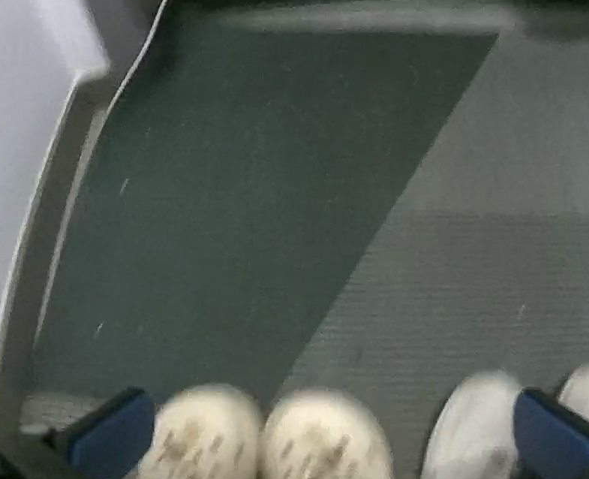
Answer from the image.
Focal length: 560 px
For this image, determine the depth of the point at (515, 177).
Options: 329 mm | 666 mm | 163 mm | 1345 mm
666 mm
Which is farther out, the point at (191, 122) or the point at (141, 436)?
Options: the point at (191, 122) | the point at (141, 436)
the point at (191, 122)
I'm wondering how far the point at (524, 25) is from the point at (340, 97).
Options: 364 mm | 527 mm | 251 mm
364 mm
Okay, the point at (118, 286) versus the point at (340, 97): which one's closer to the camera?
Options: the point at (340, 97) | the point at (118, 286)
the point at (118, 286)
